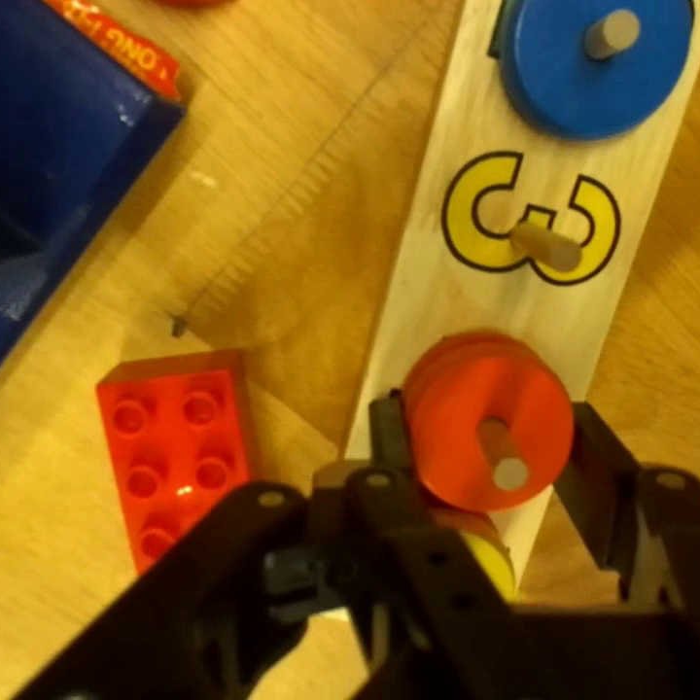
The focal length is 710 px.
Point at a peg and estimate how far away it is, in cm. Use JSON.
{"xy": [509, 472], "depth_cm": 14.7}
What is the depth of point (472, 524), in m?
0.161
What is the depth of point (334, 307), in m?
0.178
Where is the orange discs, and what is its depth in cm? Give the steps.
Position in the image: (461, 423)
Edge pixels: (473, 332), (507, 510)
Size in pixels = √((507 − 473)² + (510 − 332)²) = 181 px
Actual size ≈ 4.1 cm
Depth = focal length × actual size ÷ size in pixels = 710 × 4.1 ÷ 181 = 16.1 cm
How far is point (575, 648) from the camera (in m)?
0.088
